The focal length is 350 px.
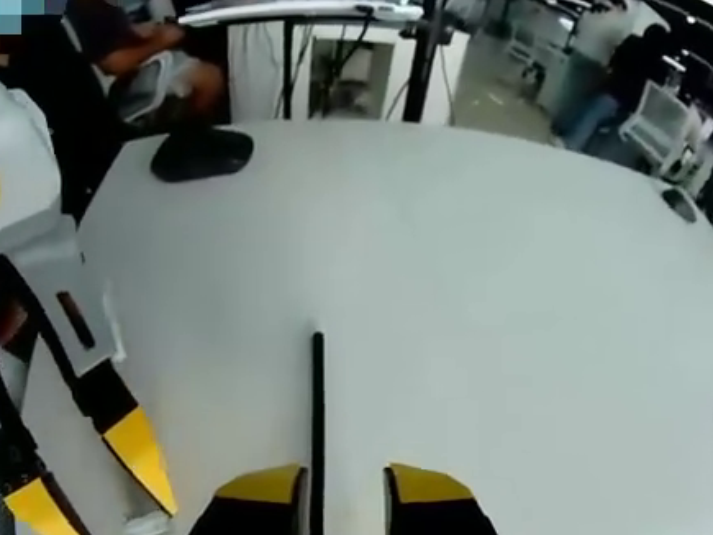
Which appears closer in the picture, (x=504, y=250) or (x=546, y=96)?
(x=504, y=250)

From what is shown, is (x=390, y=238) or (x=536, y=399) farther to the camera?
(x=390, y=238)

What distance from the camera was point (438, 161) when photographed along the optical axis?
0.36 m

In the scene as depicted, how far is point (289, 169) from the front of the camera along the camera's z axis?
0.31m

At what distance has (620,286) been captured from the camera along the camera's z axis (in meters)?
0.28

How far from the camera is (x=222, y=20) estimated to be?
0.28 metres

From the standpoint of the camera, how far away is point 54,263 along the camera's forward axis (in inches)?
3.93

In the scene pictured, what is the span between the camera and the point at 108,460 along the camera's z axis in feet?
0.42

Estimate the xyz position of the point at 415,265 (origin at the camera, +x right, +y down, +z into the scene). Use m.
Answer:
(0.043, -0.002, 0.249)

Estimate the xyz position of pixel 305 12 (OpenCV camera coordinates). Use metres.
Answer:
(-0.048, -0.276, 0.296)

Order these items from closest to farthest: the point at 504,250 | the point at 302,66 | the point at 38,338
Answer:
the point at 38,338 < the point at 504,250 < the point at 302,66

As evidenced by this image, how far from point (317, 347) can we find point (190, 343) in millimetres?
75

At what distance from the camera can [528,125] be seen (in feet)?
8.89

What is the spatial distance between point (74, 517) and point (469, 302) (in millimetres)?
255

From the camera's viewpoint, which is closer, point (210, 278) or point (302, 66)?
point (210, 278)

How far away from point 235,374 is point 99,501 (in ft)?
0.36

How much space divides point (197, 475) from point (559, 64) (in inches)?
155.48

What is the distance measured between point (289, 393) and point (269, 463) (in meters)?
0.04

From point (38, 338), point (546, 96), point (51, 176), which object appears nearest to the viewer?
point (51, 176)

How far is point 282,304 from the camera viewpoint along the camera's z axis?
0.21 metres

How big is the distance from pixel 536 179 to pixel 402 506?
16.35 inches

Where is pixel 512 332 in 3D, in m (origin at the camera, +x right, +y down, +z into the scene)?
(0.108, 0.042, 0.220)

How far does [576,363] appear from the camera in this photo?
0.21m
